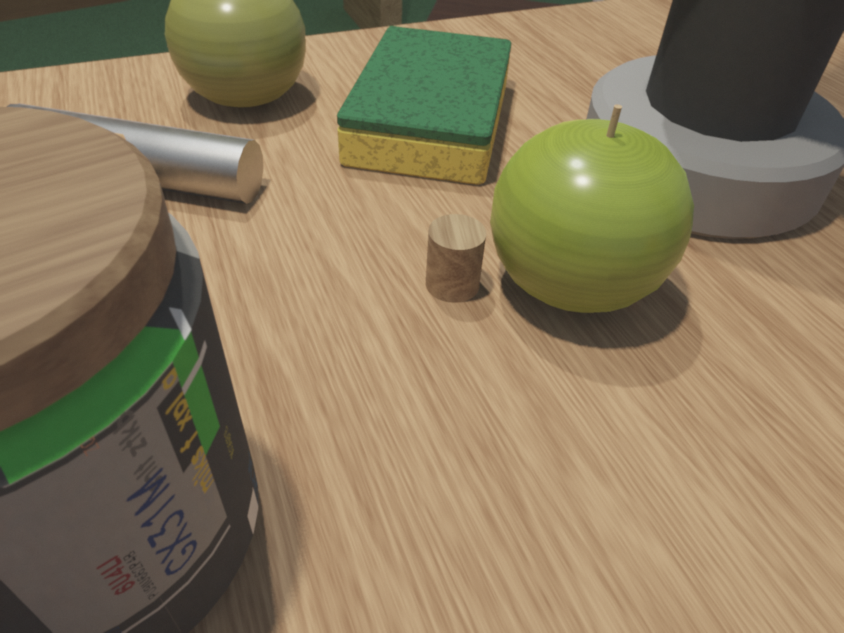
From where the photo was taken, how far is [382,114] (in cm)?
29.0

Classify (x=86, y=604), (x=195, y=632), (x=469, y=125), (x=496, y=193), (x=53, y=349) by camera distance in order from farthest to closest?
(x=469, y=125)
(x=496, y=193)
(x=195, y=632)
(x=86, y=604)
(x=53, y=349)

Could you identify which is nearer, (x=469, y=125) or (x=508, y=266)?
(x=508, y=266)

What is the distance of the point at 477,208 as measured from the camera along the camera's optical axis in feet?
0.94

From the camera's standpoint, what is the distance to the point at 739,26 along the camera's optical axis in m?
0.24

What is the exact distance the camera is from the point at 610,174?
199 millimetres

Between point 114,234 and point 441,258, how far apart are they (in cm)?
14.0

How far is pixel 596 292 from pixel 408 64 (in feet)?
0.58

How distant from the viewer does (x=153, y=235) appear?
0.348 ft

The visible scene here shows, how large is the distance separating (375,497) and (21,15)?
10.409 ft

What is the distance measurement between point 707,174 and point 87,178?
22.5 cm

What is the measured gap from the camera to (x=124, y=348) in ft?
0.35

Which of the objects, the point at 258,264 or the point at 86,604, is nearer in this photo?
the point at 86,604

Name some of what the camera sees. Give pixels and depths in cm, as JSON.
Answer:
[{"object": "sponge", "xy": [426, 105], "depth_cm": 29.7}]

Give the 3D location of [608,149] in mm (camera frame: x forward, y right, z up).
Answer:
(204, 59, 52)

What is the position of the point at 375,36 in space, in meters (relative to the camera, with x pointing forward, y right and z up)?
(0.416, -0.030, 0.179)

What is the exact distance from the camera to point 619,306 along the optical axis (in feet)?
0.73

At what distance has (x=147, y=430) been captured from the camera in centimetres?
11.0
